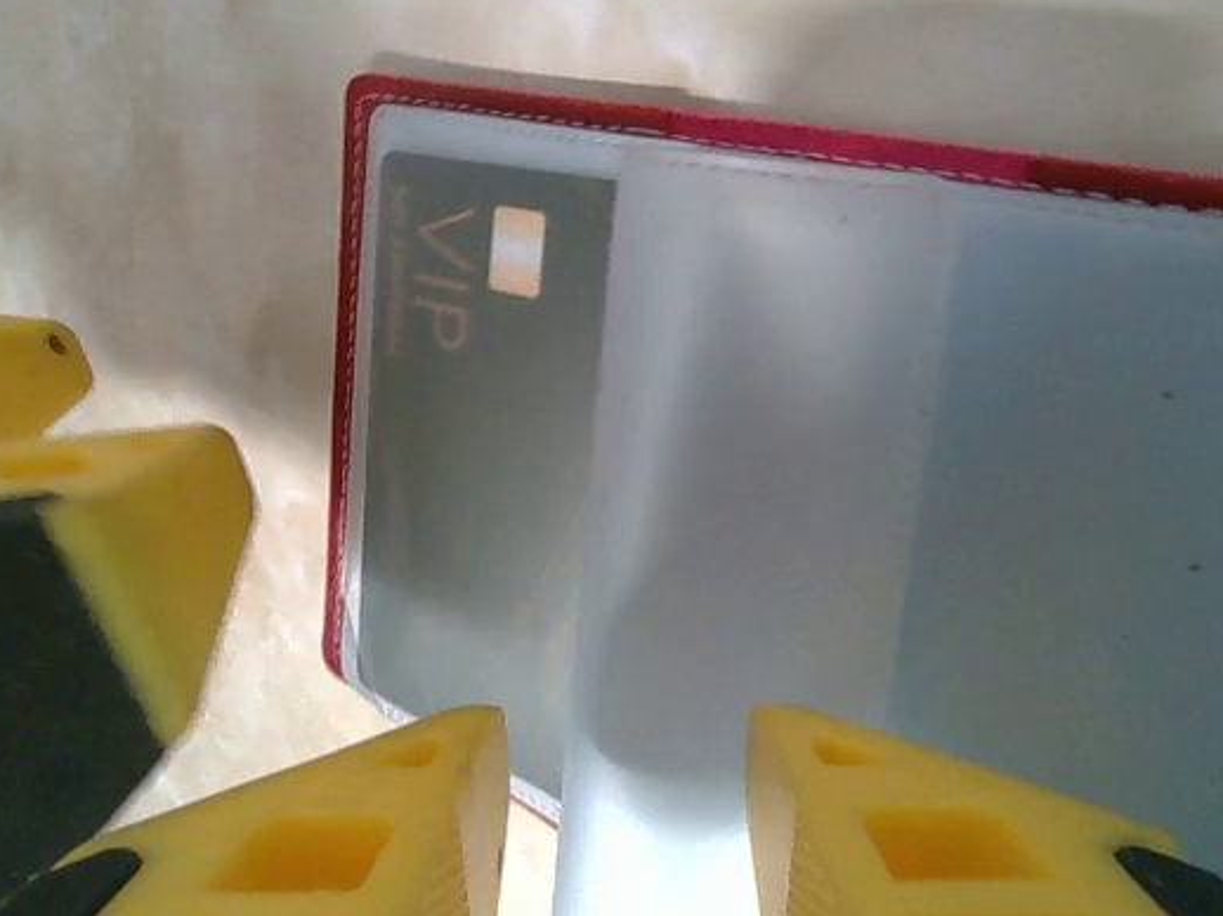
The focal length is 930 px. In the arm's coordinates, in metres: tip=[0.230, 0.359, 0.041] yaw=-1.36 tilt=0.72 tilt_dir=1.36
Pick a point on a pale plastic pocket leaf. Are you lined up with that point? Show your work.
Pale plastic pocket leaf: at (657, 603)
Spot straight below the gripper: (743, 669)
Offset right in the picture ≈ -0.012 m
Offset up in the picture ≈ 0.006 m
Picture right, in the arm's axes = (cos(yaw), sin(yaw)) = (cos(-1.36), sin(-1.36)) = (0.209, -0.978)
Picture up, in the arm's axes = (-sin(yaw), cos(yaw)) = (0.978, 0.209)
Move = offset right * picture right + offset up * picture up = -0.012 * (0.209, -0.978) + 0.006 * (0.978, 0.209) = (0.003, 0.013) m
Goal = tip + move = (0.230, 0.359) + (0.003, 0.013) = (0.233, 0.372) m
Distance to move = sqrt(0.003^2 + 0.013^2) = 0.013 m
Lined up (within 0.02 m)? 0.013 < 0.02, so yes
